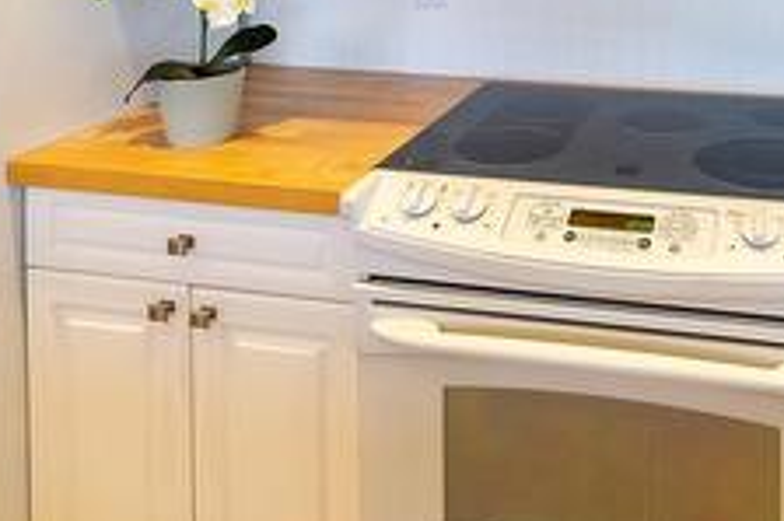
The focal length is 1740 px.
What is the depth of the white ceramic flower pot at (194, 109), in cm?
265.0
